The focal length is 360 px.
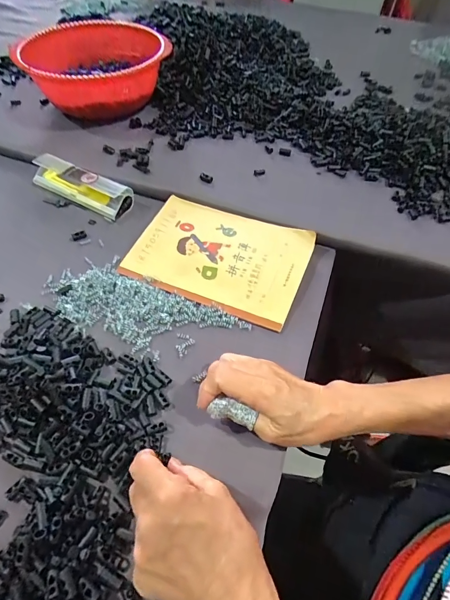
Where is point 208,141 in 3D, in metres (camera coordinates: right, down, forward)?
(-0.026, -0.259, 0.585)

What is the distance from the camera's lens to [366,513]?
0.368m

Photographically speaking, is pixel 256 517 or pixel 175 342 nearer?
pixel 256 517

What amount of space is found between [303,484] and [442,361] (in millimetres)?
348

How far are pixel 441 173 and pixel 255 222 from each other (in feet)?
0.957

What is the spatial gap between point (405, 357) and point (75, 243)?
56.6 cm

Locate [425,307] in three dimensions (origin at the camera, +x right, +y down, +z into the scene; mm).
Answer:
(282, 10, 503)

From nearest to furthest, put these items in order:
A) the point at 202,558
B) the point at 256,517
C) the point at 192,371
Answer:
the point at 202,558 → the point at 256,517 → the point at 192,371

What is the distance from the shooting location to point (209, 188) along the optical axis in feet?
1.710

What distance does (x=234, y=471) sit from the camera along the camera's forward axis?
31.0 centimetres

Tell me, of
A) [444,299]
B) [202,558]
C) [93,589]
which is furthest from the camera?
[444,299]

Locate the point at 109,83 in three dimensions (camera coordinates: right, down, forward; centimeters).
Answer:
(-16.9, -31.8, 52.8)

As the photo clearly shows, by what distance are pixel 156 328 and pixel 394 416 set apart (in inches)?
9.63

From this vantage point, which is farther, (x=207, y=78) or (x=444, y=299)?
(x=207, y=78)

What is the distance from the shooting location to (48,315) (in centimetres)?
39.7

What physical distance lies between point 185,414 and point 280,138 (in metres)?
0.472

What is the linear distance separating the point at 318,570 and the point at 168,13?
0.895 m

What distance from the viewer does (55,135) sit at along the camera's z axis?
58.4 centimetres

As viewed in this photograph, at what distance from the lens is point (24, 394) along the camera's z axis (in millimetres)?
334

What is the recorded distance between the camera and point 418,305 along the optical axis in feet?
1.660

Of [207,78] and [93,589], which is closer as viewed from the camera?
[93,589]

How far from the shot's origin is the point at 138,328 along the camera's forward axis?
1.279ft

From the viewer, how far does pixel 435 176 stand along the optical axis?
51.8 centimetres
